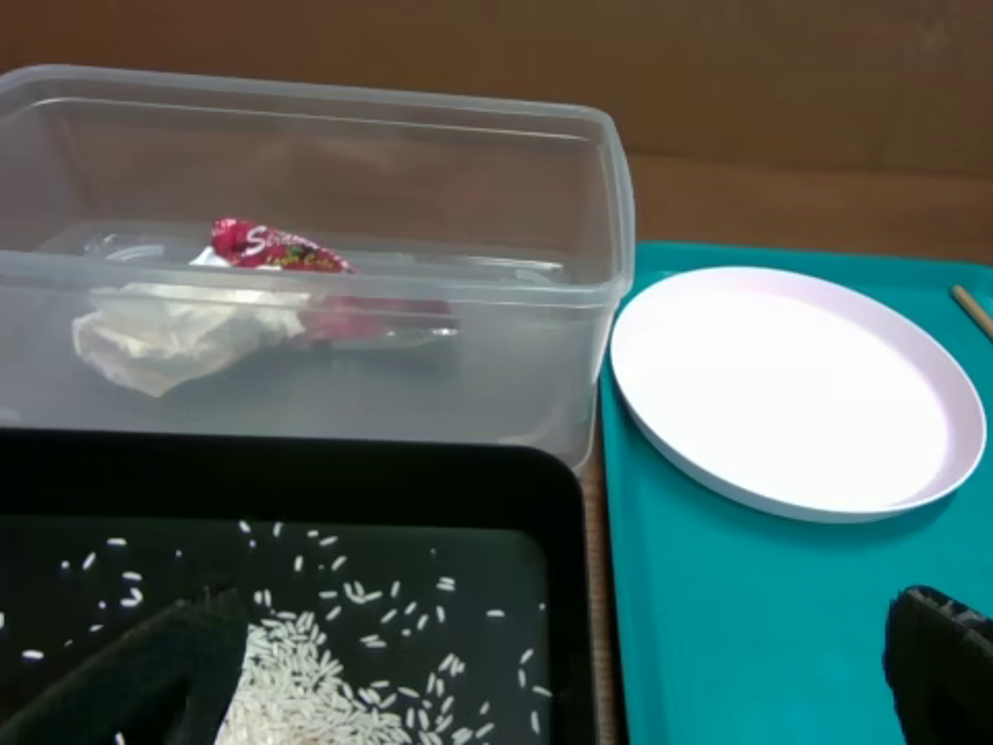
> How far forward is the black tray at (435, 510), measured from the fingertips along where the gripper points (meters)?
0.147
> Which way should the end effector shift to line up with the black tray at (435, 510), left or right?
left
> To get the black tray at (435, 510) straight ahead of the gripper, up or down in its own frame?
down
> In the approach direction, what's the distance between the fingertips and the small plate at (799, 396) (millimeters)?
240
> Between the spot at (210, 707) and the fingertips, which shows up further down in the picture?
the spot at (210, 707)
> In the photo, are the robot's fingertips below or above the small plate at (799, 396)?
below
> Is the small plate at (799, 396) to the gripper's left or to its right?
right
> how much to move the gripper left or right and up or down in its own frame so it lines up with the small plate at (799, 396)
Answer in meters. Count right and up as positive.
(0.120, -0.092)
